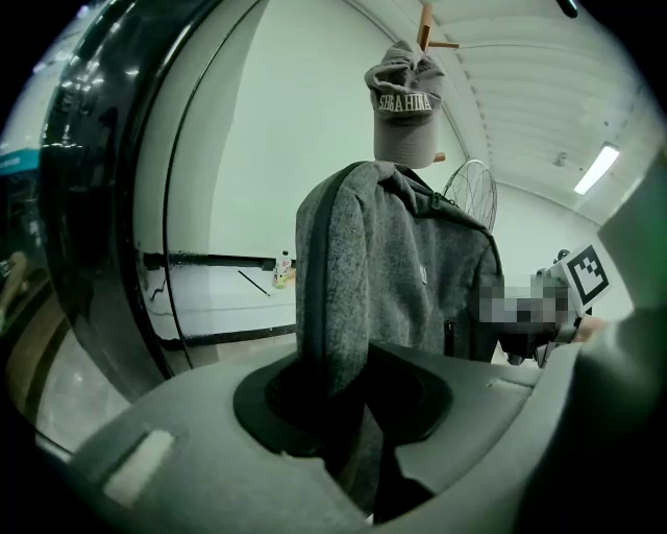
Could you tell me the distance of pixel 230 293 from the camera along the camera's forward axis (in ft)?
2.41

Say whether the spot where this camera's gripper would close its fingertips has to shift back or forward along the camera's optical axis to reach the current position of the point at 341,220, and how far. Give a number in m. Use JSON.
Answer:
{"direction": "back", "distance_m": 0.035}

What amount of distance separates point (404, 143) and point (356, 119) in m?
0.98

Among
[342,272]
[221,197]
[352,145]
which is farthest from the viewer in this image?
[352,145]

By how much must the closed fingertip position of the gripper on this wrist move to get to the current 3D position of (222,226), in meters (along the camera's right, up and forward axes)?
(-0.593, 0.252, 0.595)

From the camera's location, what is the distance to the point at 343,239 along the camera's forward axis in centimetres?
7.4

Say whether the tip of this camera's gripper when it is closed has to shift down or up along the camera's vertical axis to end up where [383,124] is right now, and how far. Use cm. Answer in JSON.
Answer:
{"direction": "up", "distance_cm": 30.1}

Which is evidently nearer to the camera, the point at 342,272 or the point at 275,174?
the point at 342,272

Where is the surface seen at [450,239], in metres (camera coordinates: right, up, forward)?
(0.149, 0.033, 0.175)

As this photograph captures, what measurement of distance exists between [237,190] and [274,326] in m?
0.84

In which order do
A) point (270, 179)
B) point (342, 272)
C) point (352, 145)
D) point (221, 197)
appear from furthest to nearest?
point (352, 145) > point (270, 179) > point (221, 197) > point (342, 272)

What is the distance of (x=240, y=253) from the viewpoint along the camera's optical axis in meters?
0.81

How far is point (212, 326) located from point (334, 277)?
990 mm

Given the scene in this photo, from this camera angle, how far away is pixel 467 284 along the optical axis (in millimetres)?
174

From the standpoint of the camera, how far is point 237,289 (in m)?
0.78

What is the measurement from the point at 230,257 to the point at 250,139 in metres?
0.67

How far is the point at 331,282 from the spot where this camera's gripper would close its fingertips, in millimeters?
60

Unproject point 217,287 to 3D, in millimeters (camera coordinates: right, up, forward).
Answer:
(-629, -119, 722)

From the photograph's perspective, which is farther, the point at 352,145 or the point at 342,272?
the point at 352,145

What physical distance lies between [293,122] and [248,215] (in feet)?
1.85

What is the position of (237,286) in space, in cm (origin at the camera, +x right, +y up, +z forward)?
(-54.7, -11.9, 79.1)

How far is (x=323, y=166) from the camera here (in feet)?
2.84

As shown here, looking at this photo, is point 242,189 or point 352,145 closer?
point 242,189

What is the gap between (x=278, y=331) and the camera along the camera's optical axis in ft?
3.23

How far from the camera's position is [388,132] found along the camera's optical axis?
0.717 feet

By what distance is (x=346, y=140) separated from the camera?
0.86 m

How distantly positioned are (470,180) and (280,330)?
3211mm
